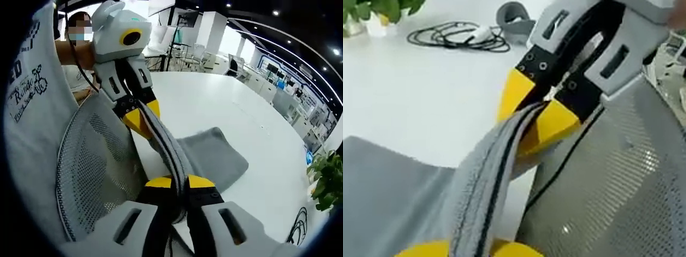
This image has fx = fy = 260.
How far off is the point at (548, 118) from whoever took this picture, in cm? No need to be exact. 16
Which one is deeper in the image, the point at (424, 208) or the point at (643, 11)? point at (424, 208)
Is the point at (398, 79) further away from the camera than the point at (467, 48)? Reply YES or NO. NO.
What's the z-distance of the point at (357, 192) from the camera, in cm? No need to be exact. 28
